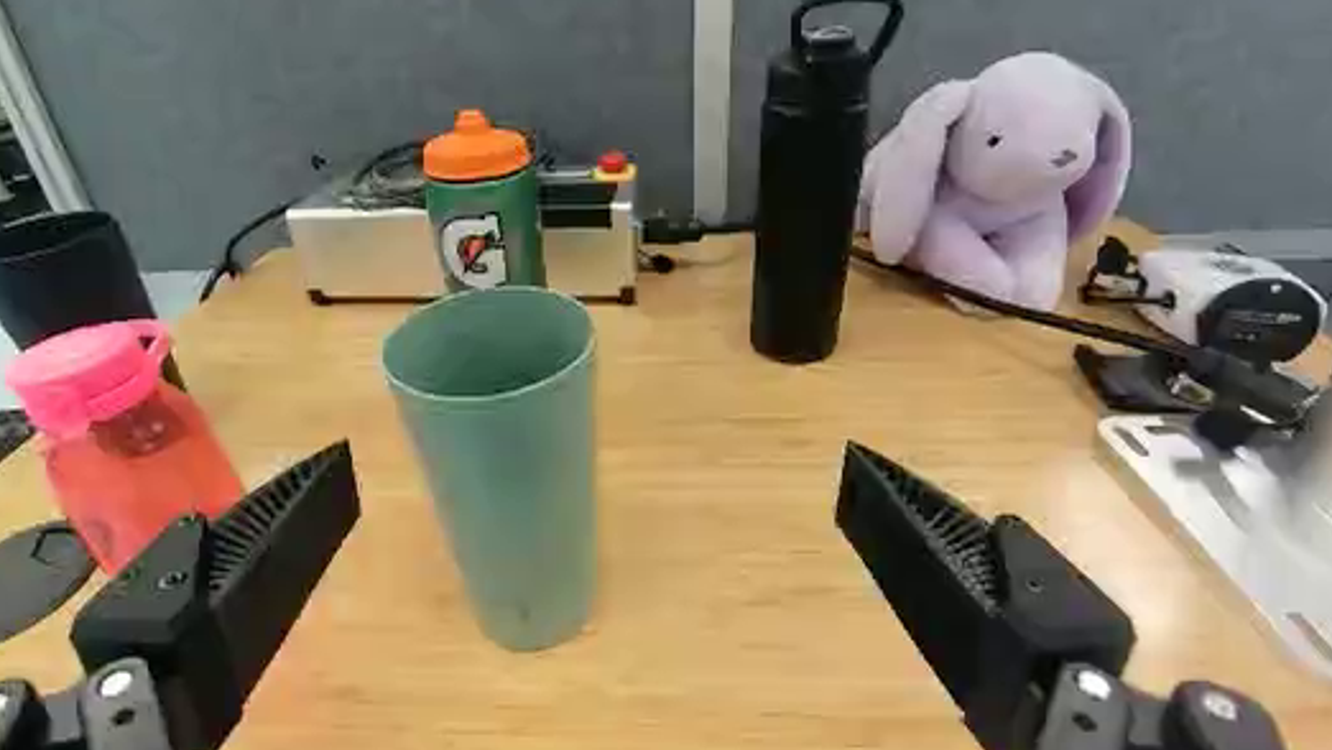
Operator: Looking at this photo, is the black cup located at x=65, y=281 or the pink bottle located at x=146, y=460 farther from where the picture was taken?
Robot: The black cup.
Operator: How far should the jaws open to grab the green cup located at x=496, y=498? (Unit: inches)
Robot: 2.7 in.
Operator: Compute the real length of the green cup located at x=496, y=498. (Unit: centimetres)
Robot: 17.3 cm.
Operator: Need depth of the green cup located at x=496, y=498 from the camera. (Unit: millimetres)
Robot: 240 mm.
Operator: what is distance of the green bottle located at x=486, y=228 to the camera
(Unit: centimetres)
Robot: 38.6 cm.
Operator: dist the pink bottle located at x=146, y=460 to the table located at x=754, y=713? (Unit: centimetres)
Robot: 29.0 cm.
